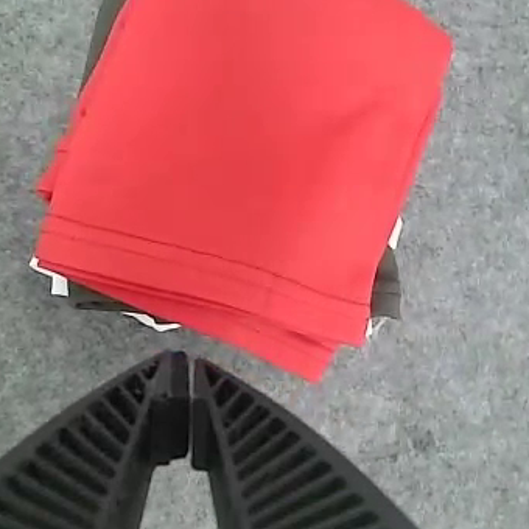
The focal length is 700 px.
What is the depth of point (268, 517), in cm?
9.3
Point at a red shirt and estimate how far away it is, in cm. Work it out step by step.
Position in the image: (246, 137)
Edge pixels: (89, 74), (414, 179)
Size in pixels = √((414 - 89)² + (179 - 74)²) = 342 px
Real size ≈ 15.1 cm
Depth = focal length · real size / size in pixels = 700 · 15.1 / 342 = 30.9 cm
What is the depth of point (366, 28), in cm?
30.7
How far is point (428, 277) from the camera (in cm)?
38.2
